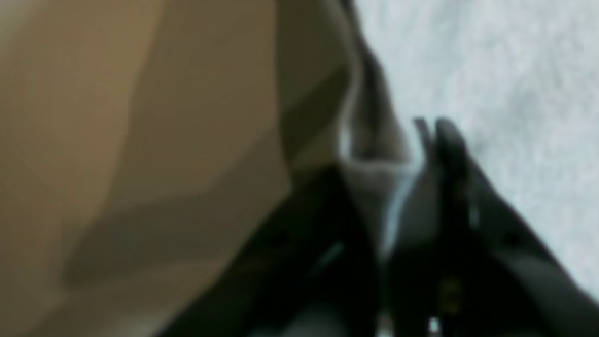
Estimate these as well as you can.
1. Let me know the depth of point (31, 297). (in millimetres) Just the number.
122
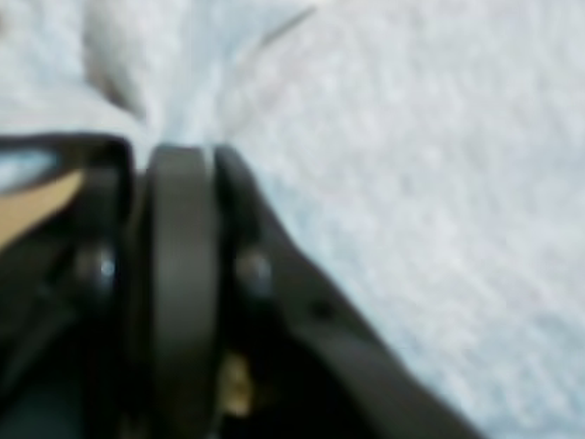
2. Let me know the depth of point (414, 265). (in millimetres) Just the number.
154
